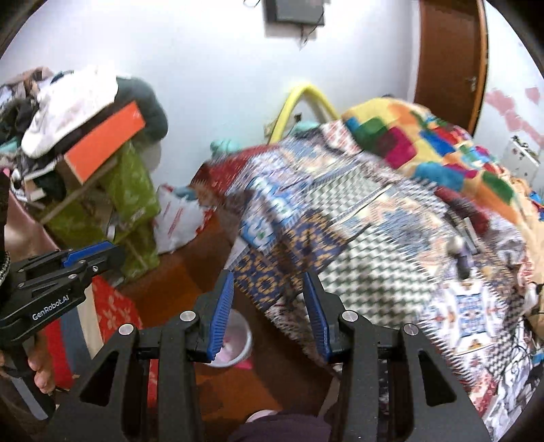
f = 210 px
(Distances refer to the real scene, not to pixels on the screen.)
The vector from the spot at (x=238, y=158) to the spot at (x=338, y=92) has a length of 141 cm.
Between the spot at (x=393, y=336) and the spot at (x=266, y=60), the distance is 134 cm.
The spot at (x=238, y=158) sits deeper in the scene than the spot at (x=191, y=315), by 45 cm.
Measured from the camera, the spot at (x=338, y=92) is 138 cm away.
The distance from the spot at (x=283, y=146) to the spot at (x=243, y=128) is 76 cm.
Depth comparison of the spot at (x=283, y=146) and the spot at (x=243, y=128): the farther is the spot at (x=243, y=128).
